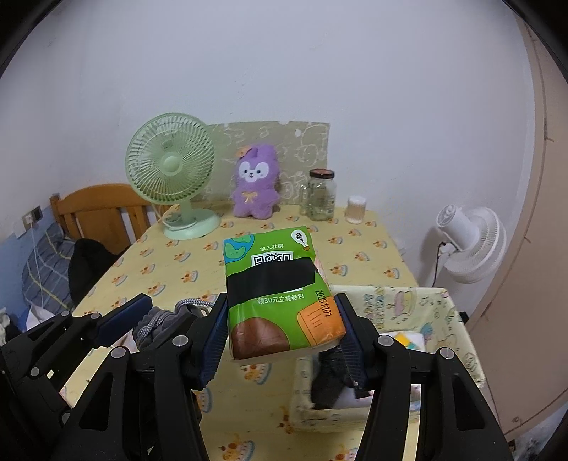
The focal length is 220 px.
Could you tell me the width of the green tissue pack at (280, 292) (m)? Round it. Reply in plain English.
The estimated width of the green tissue pack at (280, 292) is 0.05 meters.
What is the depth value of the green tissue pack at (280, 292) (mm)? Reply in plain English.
The z-distance from the camera to the green tissue pack at (280, 292) is 102 millimeters.
